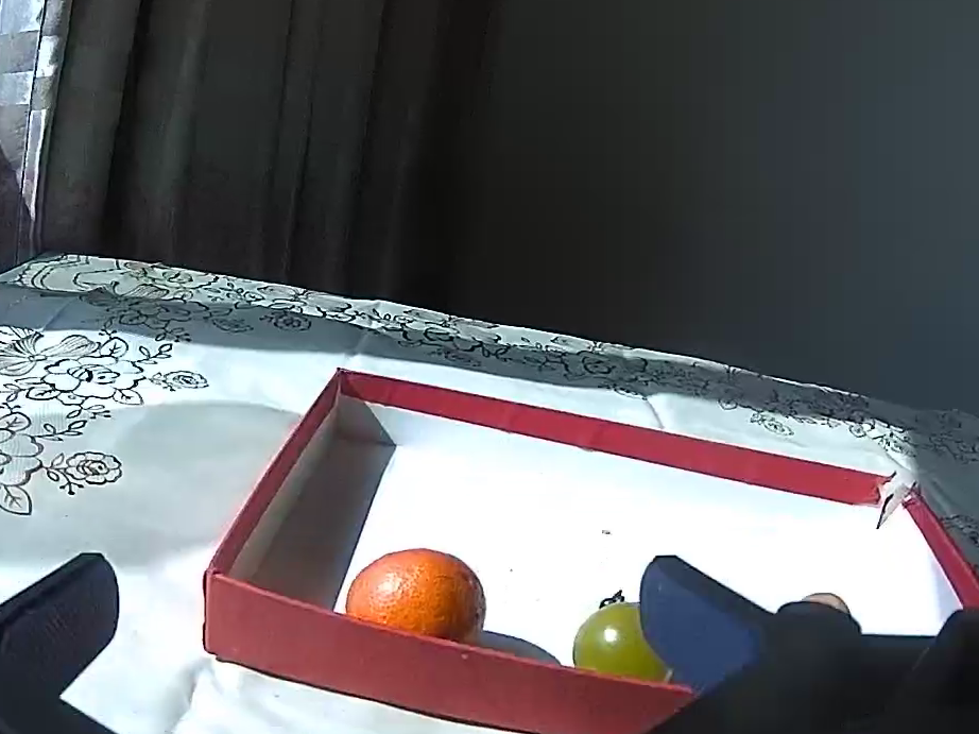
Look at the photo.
Suppose a gust pushed the green fruit seen at column 612, row 642 leftward in the camera's view. Would that bring it nearer to the small orange fruit seen at column 411, row 589 side to side?
Yes.
In the camera's view, should the gripper head left or right to get from the green fruit seen at column 612, row 642 to the small orange fruit seen at column 411, row 589?
Left.
